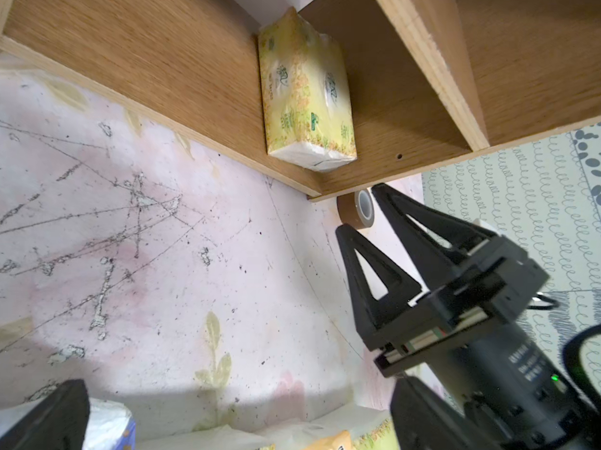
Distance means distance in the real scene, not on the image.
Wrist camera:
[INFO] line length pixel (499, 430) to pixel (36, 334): 25.1 cm
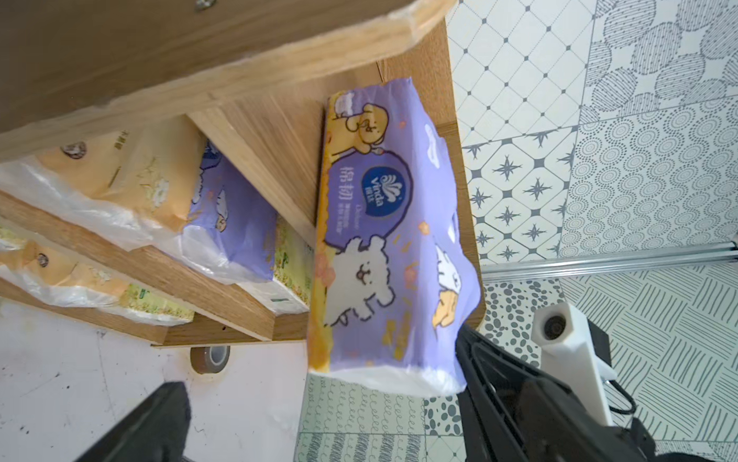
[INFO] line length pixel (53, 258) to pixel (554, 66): 64.8 cm
